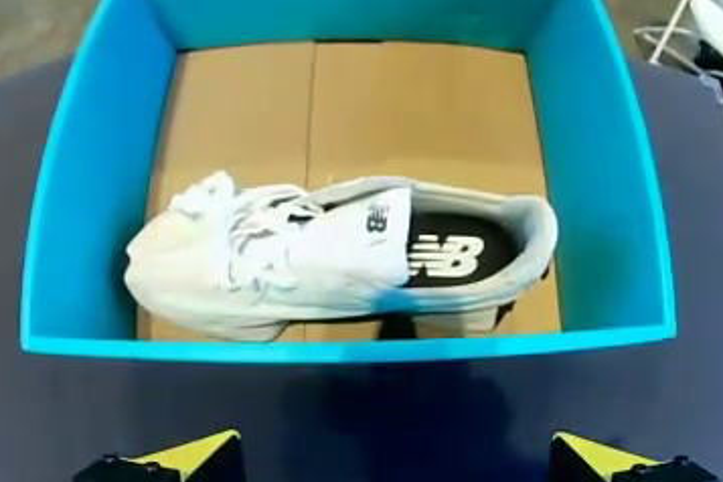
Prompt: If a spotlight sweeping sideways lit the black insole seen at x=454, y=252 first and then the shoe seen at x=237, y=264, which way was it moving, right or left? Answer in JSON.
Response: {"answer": "left"}

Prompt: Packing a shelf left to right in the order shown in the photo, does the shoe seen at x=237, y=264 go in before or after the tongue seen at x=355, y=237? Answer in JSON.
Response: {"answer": "before"}

